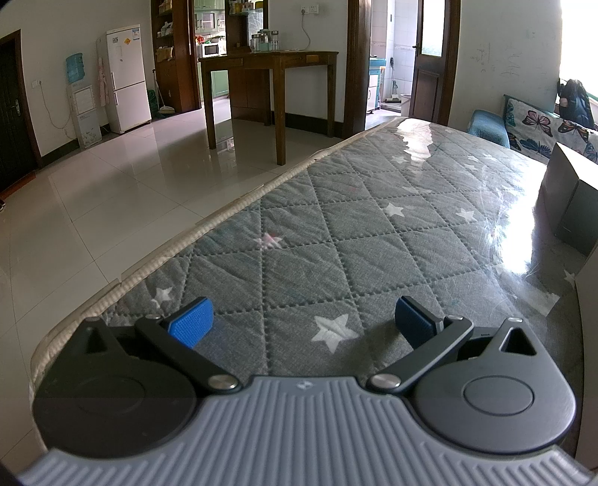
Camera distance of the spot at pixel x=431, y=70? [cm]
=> 201.4
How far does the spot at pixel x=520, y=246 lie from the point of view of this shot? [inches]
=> 8.0
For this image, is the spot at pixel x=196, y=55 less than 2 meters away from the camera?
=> No.
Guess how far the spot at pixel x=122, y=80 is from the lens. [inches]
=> 99.0
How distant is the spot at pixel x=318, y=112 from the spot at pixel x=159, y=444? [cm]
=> 254.6
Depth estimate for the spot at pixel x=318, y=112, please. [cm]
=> 231.8
